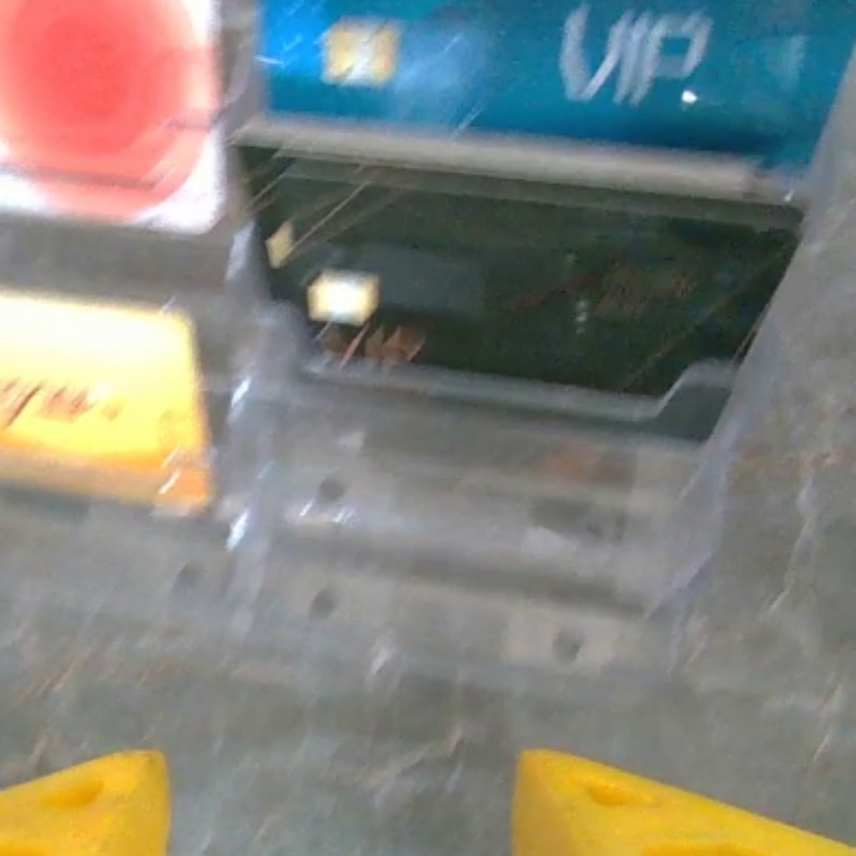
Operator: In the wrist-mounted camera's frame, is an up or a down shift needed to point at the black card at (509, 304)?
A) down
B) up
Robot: B
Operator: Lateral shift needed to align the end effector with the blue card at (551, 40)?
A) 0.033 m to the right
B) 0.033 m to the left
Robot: A
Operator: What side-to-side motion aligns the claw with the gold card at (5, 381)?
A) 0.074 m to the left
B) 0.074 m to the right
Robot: A
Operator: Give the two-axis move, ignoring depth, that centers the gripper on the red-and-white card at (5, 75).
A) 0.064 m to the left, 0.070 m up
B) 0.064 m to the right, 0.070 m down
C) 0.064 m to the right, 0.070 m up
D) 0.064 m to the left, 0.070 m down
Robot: A
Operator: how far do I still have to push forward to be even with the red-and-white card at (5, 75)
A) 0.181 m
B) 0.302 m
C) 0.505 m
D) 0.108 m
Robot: D
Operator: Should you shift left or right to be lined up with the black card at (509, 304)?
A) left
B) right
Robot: B
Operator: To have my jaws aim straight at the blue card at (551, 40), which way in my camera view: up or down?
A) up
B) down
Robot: A
